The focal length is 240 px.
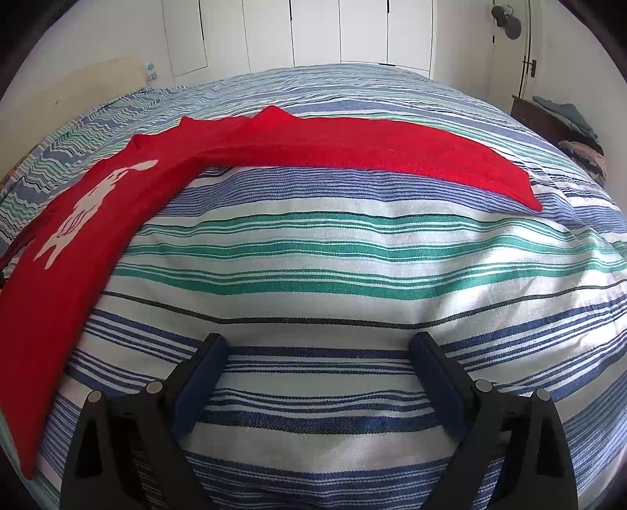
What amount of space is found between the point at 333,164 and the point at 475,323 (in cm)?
14.2

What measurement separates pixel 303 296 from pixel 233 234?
57 millimetres

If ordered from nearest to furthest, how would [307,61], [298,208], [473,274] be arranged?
[473,274]
[298,208]
[307,61]

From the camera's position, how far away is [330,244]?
11.8 centimetres

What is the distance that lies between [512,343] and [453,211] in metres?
0.087

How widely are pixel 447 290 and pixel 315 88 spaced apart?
51.0 centimetres

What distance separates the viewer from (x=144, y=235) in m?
0.138

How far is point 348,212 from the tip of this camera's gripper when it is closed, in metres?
0.071

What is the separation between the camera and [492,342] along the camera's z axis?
0.084 m

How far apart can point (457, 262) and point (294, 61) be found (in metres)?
2.148

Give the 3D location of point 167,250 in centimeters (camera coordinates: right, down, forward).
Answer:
(-9.0, -1.1, 12.6)

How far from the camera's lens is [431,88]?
48.8 centimetres

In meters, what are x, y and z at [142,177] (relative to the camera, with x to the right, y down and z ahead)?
(-0.190, -0.100, 0.201)

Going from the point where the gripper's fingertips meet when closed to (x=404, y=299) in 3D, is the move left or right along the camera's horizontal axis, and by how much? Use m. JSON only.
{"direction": "right", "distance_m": 0.038}

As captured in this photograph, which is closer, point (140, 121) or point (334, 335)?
point (334, 335)

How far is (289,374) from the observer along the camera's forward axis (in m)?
0.086

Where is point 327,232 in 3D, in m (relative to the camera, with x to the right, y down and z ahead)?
(0.006, -0.019, 0.123)

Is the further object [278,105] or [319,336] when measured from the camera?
[278,105]

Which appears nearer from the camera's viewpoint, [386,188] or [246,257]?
[246,257]

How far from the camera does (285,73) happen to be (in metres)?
0.791

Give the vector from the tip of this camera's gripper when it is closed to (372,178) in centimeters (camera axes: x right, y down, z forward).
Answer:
(3.8, -9.8, 2.4)

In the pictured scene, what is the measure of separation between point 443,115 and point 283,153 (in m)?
0.266

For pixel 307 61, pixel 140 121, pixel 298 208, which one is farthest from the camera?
pixel 307 61

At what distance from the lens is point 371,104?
0.916ft

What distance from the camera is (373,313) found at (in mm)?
100

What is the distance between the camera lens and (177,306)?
10.5 centimetres

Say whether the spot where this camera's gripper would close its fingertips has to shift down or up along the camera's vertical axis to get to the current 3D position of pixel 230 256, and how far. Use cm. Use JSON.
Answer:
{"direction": "up", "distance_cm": 4.3}
